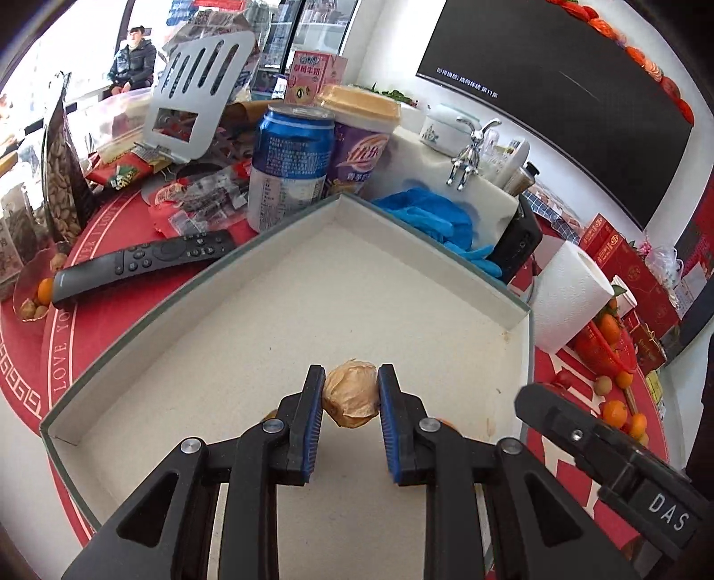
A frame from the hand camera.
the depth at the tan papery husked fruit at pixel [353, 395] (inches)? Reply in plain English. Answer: The depth of the tan papery husked fruit at pixel [353, 395] is 3.9 inches.
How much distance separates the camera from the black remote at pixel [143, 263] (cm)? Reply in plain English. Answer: From the lens, the black remote at pixel [143, 263] is about 14.9 centimeters away.
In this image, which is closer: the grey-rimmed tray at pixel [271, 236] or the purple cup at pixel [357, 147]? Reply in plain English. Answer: The grey-rimmed tray at pixel [271, 236] and the purple cup at pixel [357, 147] differ in depth, and the closer of them is the grey-rimmed tray.
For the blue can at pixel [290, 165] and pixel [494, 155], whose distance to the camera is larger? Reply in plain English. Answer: Out of the blue can at pixel [290, 165] and pixel [494, 155], the one further from the camera is pixel [494, 155].
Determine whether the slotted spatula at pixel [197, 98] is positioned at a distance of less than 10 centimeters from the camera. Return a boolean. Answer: False
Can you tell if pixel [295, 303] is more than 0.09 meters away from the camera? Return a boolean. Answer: True
